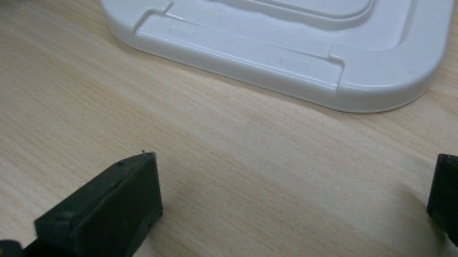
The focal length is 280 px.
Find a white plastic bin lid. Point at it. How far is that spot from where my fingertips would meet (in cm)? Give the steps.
Where the fingertips would meet: pixel (291, 159), depth ~ 11.2 cm
White plastic bin lid: pixel (341, 48), depth ~ 11.4 cm
Ahead = object depth - fingertip depth = 11.4 - 11.2 = 0.2 cm
Right of the fingertips ~ 2.1 cm
Down from the fingertips ~ -4.6 cm
Total distance = sqrt(ahead**2 + right**2 + down**2) = sqrt(0.2**2 + 2.1**2 + (-4.6)**2) = 5.1 cm
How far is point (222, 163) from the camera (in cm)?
10.5
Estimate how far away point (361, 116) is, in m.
0.11
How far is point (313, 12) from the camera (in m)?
0.13
